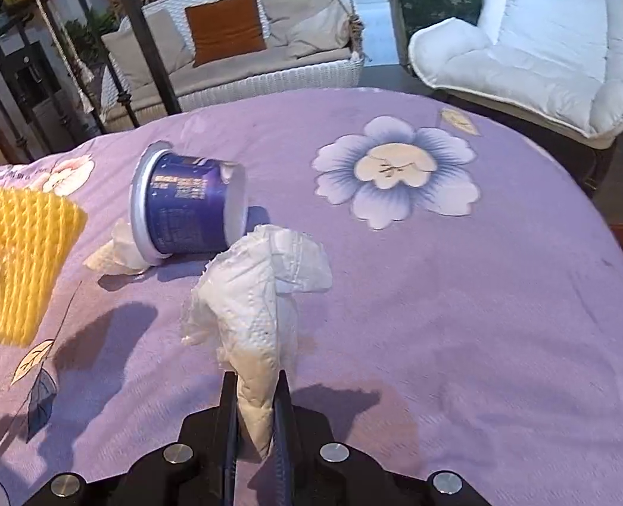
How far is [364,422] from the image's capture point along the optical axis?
0.485ft

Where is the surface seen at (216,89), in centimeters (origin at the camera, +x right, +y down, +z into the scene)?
(-32.7, -61.4, 123.2)

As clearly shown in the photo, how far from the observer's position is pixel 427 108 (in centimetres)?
34.3

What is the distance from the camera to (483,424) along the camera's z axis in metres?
0.13

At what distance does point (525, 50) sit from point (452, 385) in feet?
5.45

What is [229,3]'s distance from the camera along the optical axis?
4.685ft

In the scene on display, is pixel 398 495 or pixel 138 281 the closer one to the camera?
pixel 398 495

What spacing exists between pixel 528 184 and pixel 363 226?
142 millimetres

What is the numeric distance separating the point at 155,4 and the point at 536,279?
2025mm

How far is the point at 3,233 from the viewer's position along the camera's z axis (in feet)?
0.45

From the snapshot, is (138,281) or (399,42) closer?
(138,281)

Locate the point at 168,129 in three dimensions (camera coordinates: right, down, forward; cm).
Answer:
(-17.5, -16.2, 42.3)

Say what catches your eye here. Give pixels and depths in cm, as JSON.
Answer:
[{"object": "blue paper tub", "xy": [188, 206], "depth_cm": 22.1}, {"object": "crumpled white paper towel", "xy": [259, 296], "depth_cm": 10.1}]

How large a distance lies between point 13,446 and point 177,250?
0.18m

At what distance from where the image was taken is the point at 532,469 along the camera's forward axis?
11.1 centimetres

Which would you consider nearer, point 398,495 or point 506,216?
point 398,495

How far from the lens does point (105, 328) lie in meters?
0.22

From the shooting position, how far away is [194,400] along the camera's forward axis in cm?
16.9
